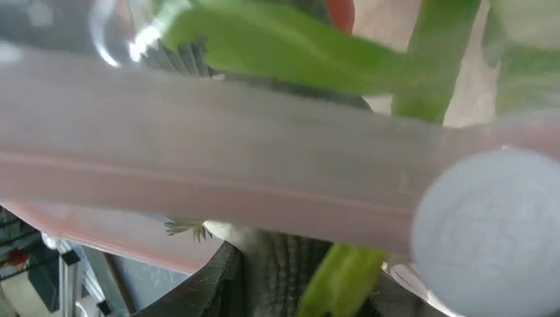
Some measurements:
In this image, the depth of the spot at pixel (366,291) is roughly 88 millimetres.
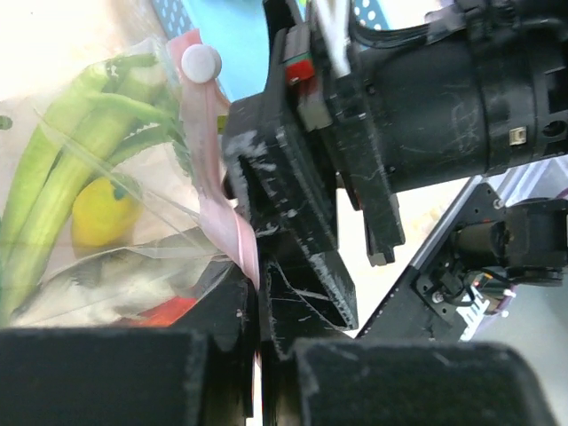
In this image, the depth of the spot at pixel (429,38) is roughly 131 millimetres.
